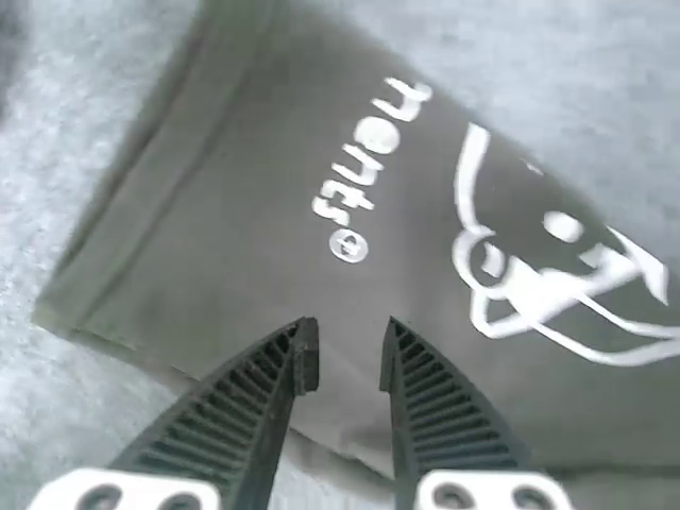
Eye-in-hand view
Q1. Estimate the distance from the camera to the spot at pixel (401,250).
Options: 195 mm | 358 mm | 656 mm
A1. 195 mm

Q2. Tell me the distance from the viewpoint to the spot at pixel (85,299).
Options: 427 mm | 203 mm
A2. 203 mm

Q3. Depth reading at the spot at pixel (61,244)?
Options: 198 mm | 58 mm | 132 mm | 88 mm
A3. 198 mm

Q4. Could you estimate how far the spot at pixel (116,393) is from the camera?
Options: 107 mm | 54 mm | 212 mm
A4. 212 mm

